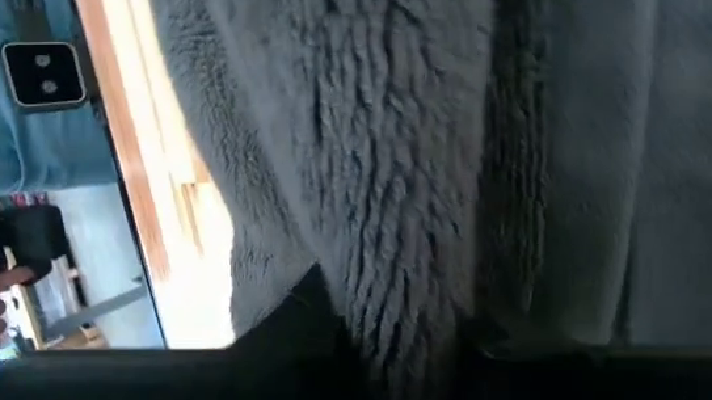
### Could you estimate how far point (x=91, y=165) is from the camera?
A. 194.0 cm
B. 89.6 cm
B.

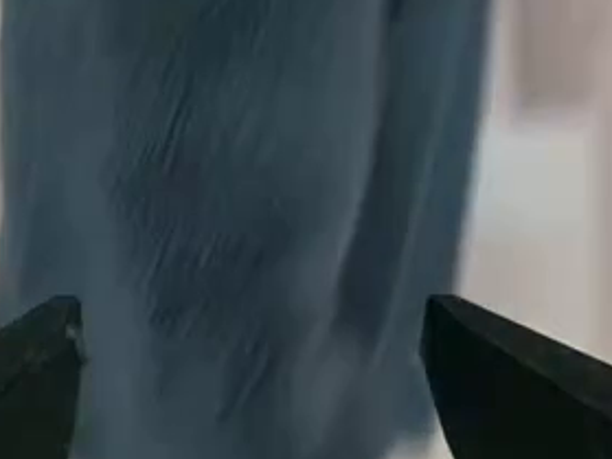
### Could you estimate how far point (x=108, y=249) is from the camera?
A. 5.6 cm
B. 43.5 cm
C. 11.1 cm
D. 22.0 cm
D.

